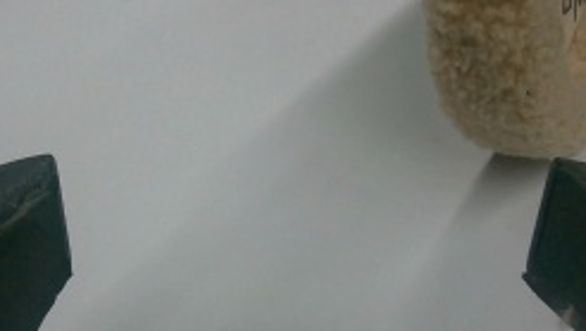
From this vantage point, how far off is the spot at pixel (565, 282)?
Approximately 0.084 metres.
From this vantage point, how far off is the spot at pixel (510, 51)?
Approximately 0.131 metres.
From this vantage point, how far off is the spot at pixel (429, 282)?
Approximately 0.159 metres.
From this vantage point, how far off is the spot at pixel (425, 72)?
Approximately 0.228 metres.
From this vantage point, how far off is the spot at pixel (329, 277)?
Approximately 0.162 metres.
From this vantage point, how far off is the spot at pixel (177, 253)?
Approximately 0.173 metres.
